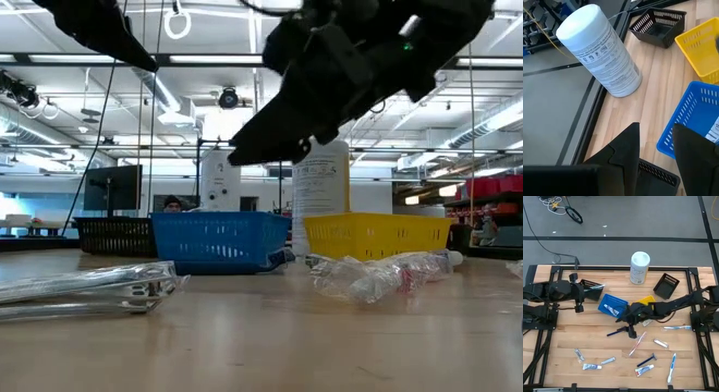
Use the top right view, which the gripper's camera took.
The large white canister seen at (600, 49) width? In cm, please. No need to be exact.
approximately 10 cm
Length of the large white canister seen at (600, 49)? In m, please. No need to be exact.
approximately 0.23 m
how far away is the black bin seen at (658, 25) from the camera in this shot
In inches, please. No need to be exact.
approximately 24 in
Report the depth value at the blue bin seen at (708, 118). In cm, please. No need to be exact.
approximately 36 cm
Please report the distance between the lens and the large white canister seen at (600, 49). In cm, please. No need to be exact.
approximately 37 cm
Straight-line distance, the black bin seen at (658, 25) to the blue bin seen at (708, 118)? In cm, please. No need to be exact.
approximately 38 cm
